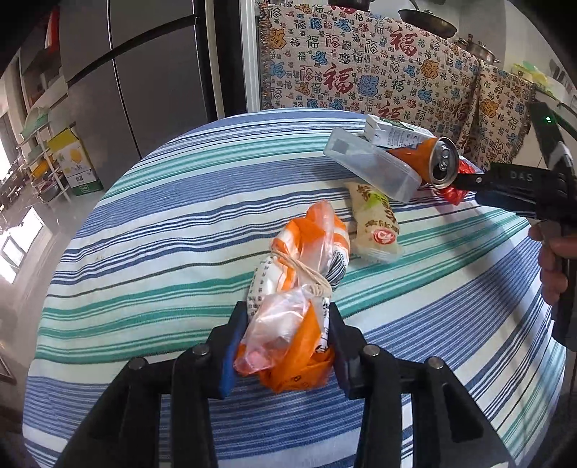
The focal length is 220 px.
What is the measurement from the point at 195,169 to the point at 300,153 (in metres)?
0.13

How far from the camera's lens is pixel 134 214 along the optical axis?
0.19 metres

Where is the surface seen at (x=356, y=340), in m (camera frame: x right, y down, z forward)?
(0.031, 0.040, 0.085)

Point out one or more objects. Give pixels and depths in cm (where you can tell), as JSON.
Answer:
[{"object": "snack packet", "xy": [375, 220], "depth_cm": 14.3}, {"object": "striped counter", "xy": [152, 230], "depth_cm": 17.4}, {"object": "clear lidded box", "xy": [371, 164]}]

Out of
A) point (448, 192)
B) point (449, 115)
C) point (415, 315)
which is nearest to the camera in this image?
point (415, 315)

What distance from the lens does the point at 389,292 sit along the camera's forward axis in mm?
138

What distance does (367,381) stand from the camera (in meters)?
0.06

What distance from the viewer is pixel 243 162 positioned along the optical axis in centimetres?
23.9

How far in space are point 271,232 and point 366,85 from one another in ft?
2.79

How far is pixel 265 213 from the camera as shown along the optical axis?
0.18 metres

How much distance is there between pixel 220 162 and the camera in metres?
0.24

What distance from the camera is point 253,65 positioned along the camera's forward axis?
598 mm

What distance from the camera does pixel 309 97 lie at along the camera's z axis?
0.72 meters

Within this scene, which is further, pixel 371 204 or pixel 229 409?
pixel 371 204

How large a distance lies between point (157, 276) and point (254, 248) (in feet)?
0.26

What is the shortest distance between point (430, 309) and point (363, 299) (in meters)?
0.05

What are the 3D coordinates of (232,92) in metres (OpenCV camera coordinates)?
(-0.197, -0.587, 0.672)

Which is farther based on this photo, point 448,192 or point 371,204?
point 448,192
